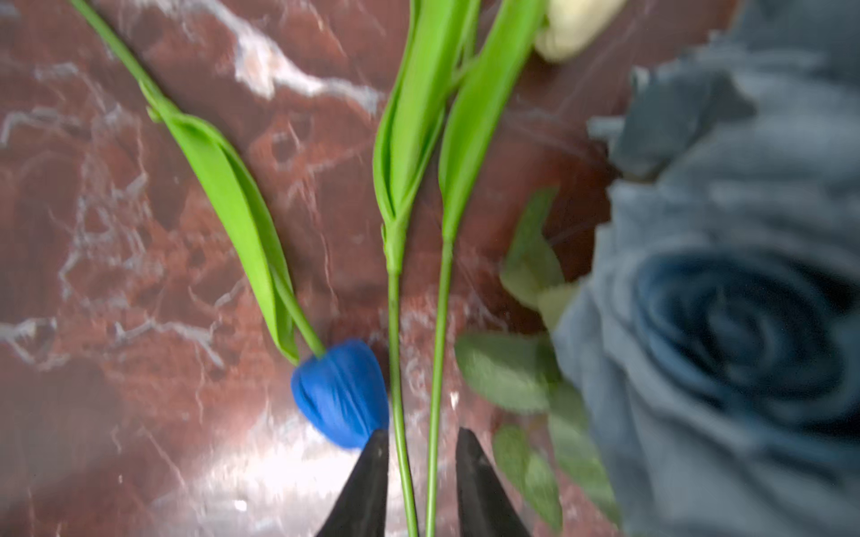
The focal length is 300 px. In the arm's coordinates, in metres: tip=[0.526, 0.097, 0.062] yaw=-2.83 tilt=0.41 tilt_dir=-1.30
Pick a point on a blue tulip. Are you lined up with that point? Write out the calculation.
Blue tulip: at (338, 385)
Going straight down, the gripper lands at: (420, 377)
Offset right in the picture ≈ -0.031 m
Offset up in the picture ≈ 0.009 m, ignoring height (the point only appears below the landing spot because of the viewpoint)
Picture right, in the arm's axes = (cos(yaw), sin(yaw)) = (cos(-2.83), sin(-2.83)) = (-0.952, -0.307)
Picture up, in the arm's axes = (-sin(yaw), cos(yaw)) = (0.307, -0.952)
Move = offset right × picture right + offset up × picture up = -0.031 × (-0.952, -0.307) + 0.009 × (0.307, -0.952) = (0.032, 0.001) m
Target = tip + move = (0.526, 0.097) + (0.032, 0.001) = (0.558, 0.098) m
Distance to move = √(0.032² + 0.001²) = 0.032 m
Lined up (within 0.02 m)? 0.032 ≥ 0.02, so no
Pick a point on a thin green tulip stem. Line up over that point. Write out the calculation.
Thin green tulip stem: at (392, 274)
Going straight down, the gripper lands at: (420, 377)
Offset right in the picture ≈ -0.012 m
Offset up in the picture ≈ 0.046 m
Picture right, in the arm's axes = (cos(yaw), sin(yaw)) = (cos(-2.83), sin(-2.83)) = (-0.952, -0.307)
Picture up, in the arm's axes = (-sin(yaw), cos(yaw)) = (0.307, -0.952)
Move = offset right × picture right + offset up × picture up = -0.012 × (-0.952, -0.307) + 0.046 × (0.307, -0.952) = (0.026, -0.040) m
Target = tip + move = (0.526, 0.097) + (0.026, -0.040) = (0.552, 0.057) m
Distance to move = √(0.026² + (-0.040)²) = 0.048 m
Already lined up (within 0.02 m)? 0.048 ≥ 0.02, so no
